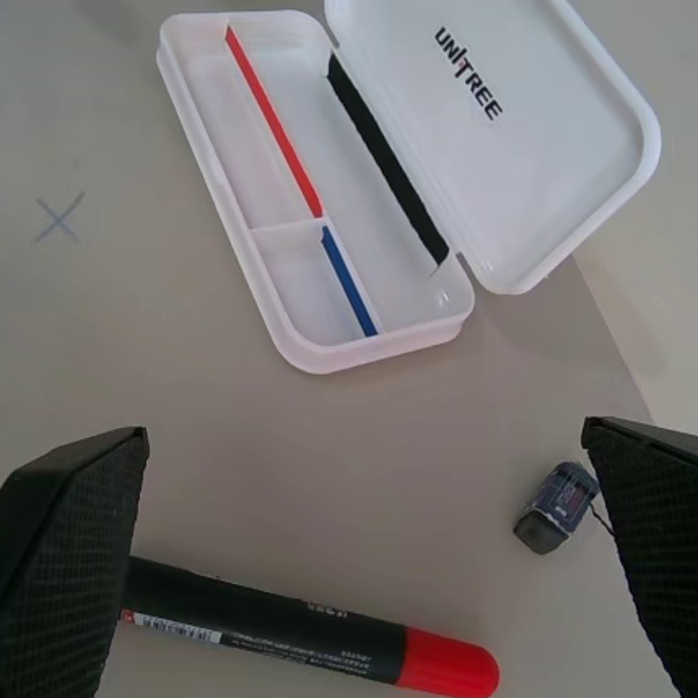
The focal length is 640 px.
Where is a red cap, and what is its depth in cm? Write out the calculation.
Pixel: (449, 664)
Edges: (445, 694), (456, 642)
Size in pixels = √((456 - 445)² + (694 - 642)²) = 53 px
Actual size ≈ 1.5 cm
Distance from the camera = focal length · actual size / size in pixels = 640 · 1.5 / 53 = 18.1 cm
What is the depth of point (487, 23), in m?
0.25
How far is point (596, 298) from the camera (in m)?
0.30
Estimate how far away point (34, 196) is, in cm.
24.9
